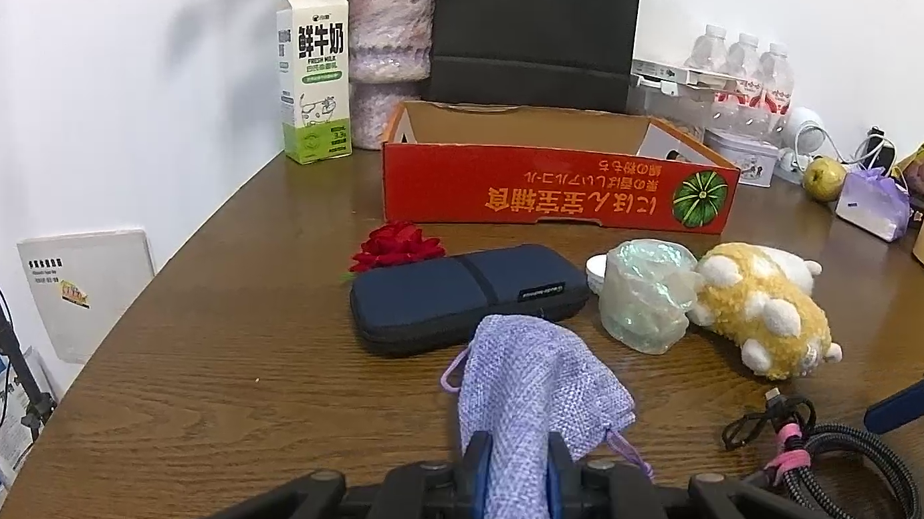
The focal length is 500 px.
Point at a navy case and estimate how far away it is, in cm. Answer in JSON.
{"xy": [419, 307], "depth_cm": 26.6}
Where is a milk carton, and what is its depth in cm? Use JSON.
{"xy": [311, 27], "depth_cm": 46.7}
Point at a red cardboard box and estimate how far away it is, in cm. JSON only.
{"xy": [456, 163], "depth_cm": 38.7}
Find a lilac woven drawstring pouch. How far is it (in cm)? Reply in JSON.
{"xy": [530, 383], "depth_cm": 15.8}
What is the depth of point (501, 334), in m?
0.192
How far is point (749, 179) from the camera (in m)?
0.653
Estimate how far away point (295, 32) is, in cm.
45.8
